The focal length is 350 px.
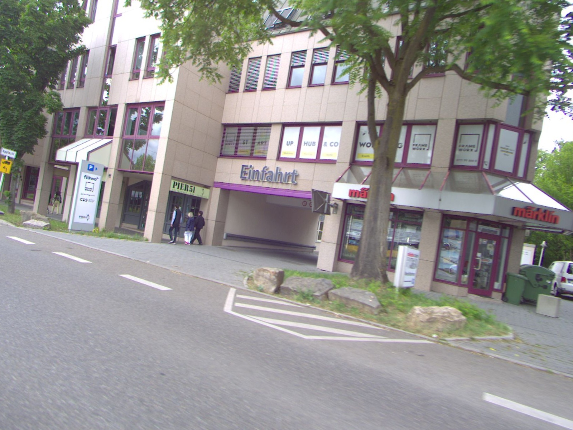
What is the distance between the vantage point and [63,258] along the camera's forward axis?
27.8 feet

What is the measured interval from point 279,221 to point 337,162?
9469 millimetres

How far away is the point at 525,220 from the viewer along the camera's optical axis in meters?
11.1

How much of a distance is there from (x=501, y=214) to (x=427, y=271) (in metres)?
3.04

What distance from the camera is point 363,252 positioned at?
9.18 m

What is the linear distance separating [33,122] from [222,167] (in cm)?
1003

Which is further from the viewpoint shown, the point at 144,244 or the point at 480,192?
the point at 144,244

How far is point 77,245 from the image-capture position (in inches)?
436

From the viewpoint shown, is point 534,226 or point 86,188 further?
point 86,188

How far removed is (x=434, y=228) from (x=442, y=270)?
1491 mm

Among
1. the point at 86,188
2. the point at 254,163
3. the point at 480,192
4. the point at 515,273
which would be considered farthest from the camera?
the point at 254,163

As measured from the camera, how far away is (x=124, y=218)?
22535mm

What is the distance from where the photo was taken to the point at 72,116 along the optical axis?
20.9 meters

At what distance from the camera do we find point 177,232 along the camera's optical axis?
16746 mm

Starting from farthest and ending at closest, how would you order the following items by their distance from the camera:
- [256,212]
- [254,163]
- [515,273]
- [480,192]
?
[256,212] → [254,163] → [515,273] → [480,192]

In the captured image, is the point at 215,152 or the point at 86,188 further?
the point at 215,152

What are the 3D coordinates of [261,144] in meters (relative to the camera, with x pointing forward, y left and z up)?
(17.60, 1.28, 3.36)

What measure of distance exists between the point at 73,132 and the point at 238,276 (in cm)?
1971

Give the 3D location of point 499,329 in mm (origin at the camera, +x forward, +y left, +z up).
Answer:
(6922, -4131, -2139)

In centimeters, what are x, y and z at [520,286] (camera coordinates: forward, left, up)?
(1277, -832, -245)

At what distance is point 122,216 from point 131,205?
0.92m

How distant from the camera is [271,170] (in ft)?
55.3

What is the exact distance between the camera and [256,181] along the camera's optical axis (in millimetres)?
17222
